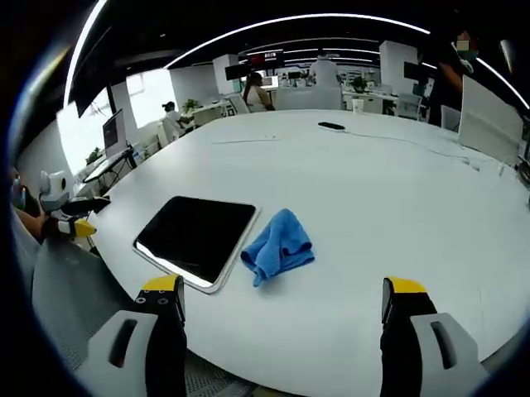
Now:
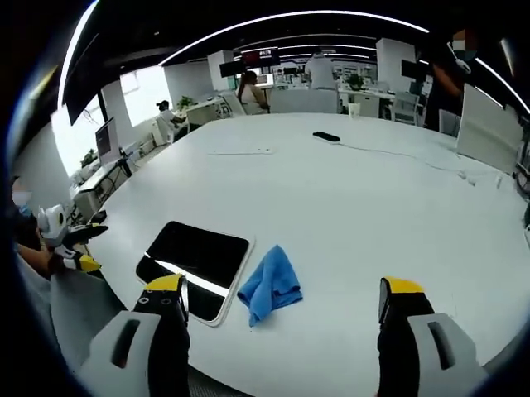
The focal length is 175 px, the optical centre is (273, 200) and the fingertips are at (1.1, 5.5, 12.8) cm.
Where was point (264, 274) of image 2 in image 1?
[271, 232]
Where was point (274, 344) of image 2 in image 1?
[280, 313]
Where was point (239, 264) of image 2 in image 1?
[244, 229]
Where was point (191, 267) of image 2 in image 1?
[192, 236]
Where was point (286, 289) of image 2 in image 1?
[296, 248]
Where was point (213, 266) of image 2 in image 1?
[215, 233]
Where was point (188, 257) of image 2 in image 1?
[189, 227]
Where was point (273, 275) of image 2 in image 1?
[281, 233]
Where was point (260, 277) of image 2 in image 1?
[267, 237]
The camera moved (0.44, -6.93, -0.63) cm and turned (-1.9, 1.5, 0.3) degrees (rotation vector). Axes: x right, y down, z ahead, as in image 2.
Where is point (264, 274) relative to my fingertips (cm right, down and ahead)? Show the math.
Match in image 1: (271, 232)
Lens distortion: too large to triangulate
Estimated depth ~ 23.0 cm
Right of the camera ~ -1.3 cm
Down from the camera ~ 10.5 cm
Offset = (right, down, depth) - fingertips = (-1.3, 10.5, 23.0) - (1.1, 5.5, 12.8) = (-2.4, 5.0, 10.2) cm
Between the fingers? no
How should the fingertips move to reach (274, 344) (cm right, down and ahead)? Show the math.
Match in image 1: (280, 313)
Lens distortion: too large to triangulate
Estimated depth ~ 16.6 cm
Right of the camera ~ 0.1 cm
Down from the camera ~ 18.4 cm
Offset = (right, down, depth) - fingertips = (0.1, 18.4, 16.6) - (1.1, 5.5, 12.8) = (-1.0, 12.9, 3.8) cm
Between the fingers? no
